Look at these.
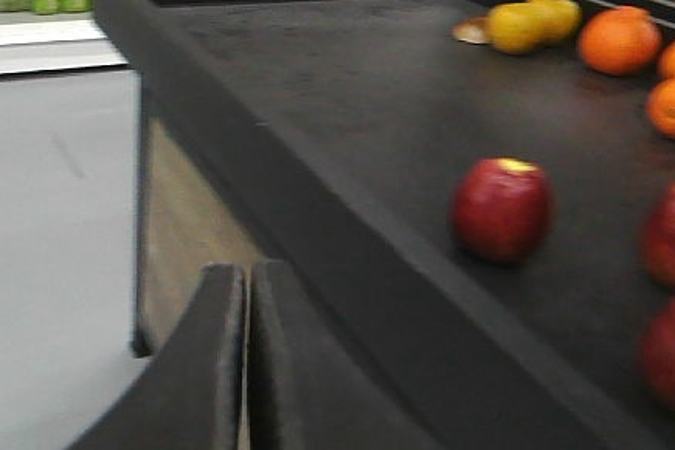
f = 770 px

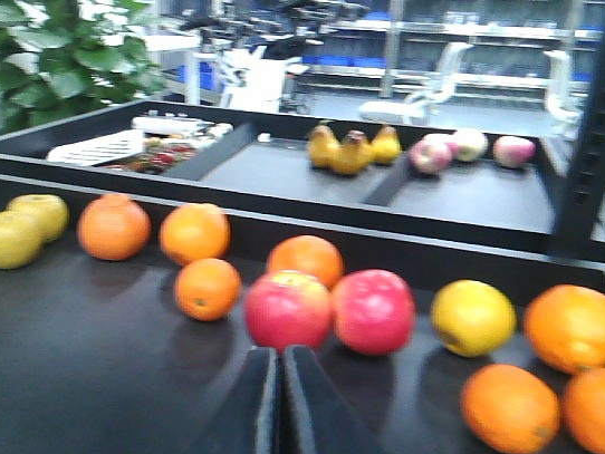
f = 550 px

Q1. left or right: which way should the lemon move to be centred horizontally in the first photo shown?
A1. left

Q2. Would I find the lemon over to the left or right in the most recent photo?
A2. right

